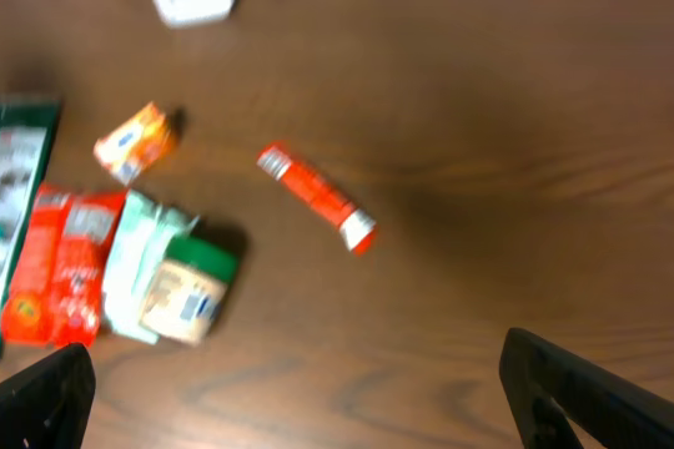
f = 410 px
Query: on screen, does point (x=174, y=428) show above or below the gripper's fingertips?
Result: Point (x=174, y=428) appears below the gripper's fingertips in the 2D image.
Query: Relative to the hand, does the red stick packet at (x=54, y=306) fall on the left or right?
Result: It's left for the red stick packet at (x=54, y=306).
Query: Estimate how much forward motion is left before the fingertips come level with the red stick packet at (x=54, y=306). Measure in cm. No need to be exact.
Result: It's 24 centimeters.
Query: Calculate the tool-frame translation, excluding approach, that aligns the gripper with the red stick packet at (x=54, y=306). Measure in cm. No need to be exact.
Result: You'd move 22 centimeters to the left and 16 centimeters down.
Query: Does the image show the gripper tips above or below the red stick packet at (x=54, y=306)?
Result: In the image, the gripper tips are below the red stick packet at (x=54, y=306).
